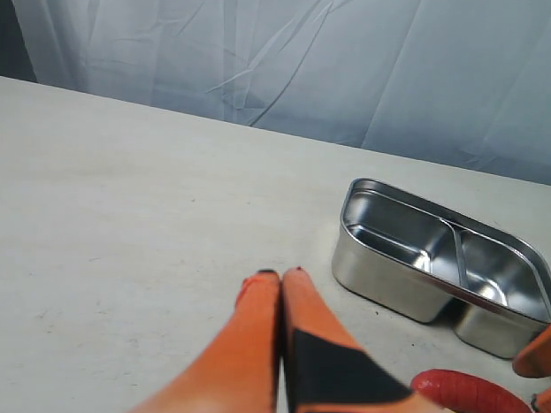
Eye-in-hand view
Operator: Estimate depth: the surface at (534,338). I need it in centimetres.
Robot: 38.4 cm.
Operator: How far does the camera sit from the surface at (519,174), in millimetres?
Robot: 955 mm.
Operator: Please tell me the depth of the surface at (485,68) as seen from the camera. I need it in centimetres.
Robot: 78.9 cm.
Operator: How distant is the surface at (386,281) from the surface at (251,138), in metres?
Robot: 0.360 m.
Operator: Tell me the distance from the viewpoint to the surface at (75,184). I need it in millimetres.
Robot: 458 mm.
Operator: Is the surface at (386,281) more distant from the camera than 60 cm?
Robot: No.
